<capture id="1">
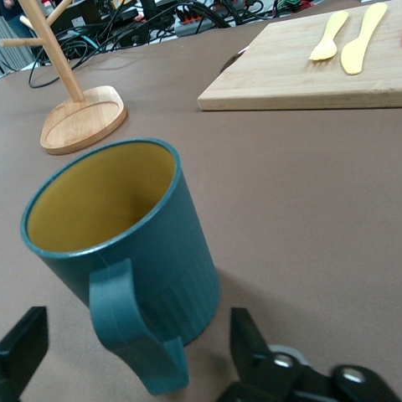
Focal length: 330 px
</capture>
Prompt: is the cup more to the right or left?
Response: left

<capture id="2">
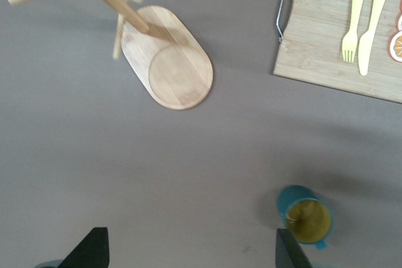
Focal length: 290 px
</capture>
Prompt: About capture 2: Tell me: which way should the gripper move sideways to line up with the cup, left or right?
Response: right

